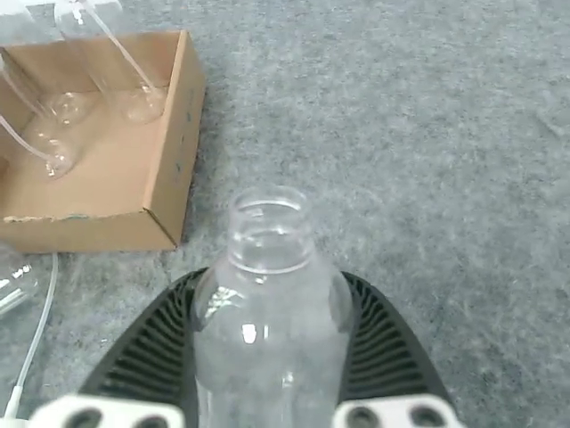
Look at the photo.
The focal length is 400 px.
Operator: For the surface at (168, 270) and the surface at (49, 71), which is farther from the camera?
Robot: The surface at (49, 71).
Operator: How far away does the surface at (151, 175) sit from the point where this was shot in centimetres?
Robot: 23.6 centimeters.
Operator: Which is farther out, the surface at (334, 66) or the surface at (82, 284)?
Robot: The surface at (334, 66).
